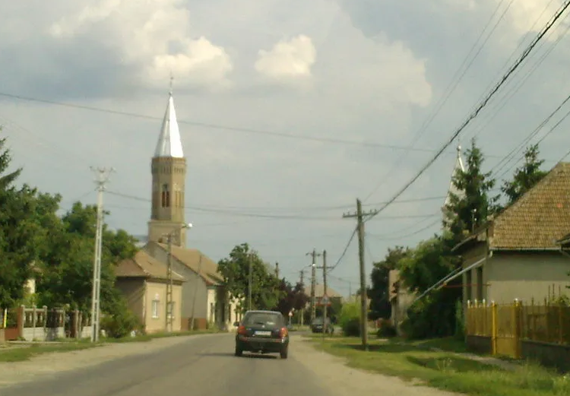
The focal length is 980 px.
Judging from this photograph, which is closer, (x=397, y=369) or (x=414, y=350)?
(x=397, y=369)

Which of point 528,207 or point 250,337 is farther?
point 528,207

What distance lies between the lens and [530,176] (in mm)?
53207

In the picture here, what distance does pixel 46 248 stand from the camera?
5191 centimetres

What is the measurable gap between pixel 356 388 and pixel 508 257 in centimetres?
1981

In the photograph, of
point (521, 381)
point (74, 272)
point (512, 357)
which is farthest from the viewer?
point (74, 272)

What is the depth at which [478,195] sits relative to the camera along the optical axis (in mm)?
56500

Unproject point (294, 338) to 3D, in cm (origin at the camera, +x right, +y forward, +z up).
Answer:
(68, 7278, -1043)

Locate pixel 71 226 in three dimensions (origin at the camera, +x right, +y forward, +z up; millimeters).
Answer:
(-14854, 67435, -1963)

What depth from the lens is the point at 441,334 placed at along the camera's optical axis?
181 ft

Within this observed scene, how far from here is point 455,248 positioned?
157 feet

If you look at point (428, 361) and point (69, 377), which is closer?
point (69, 377)

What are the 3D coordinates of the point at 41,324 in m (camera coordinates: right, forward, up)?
(-12.78, 50.71, -6.66)

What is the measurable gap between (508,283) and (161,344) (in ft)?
57.0

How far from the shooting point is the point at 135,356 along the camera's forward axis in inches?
1308

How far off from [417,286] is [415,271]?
0.87m

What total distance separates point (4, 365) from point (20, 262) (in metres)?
14.5

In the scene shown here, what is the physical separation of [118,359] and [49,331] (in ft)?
73.9

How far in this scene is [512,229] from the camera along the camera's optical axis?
40.3 meters

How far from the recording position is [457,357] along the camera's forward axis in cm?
3504

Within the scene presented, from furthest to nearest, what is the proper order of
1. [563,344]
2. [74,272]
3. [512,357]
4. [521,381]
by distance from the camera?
1. [74,272]
2. [512,357]
3. [563,344]
4. [521,381]

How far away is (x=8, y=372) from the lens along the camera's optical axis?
2469cm

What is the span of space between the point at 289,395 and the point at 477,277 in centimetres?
2653
